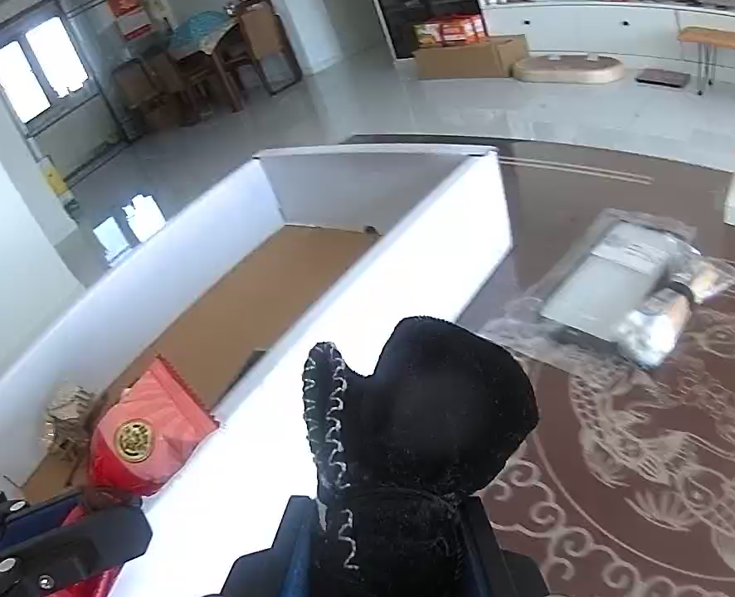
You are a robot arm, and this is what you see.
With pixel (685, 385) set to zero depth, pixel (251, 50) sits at 12 feet.
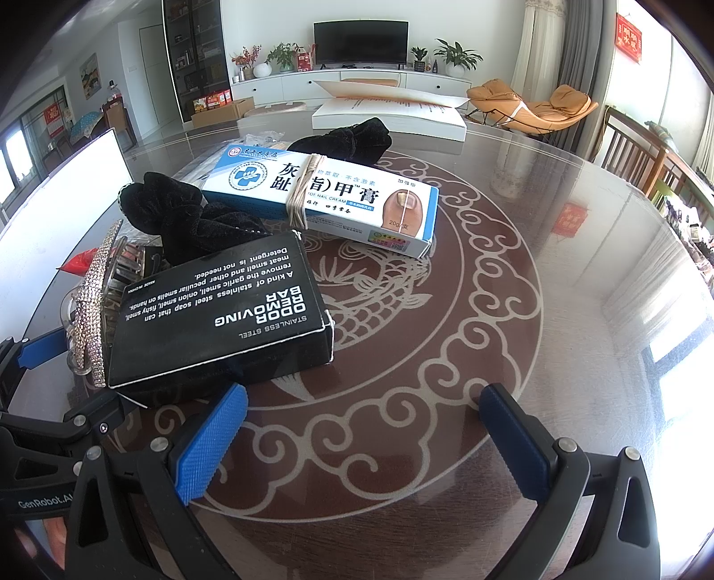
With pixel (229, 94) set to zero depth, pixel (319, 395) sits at -6 feet.
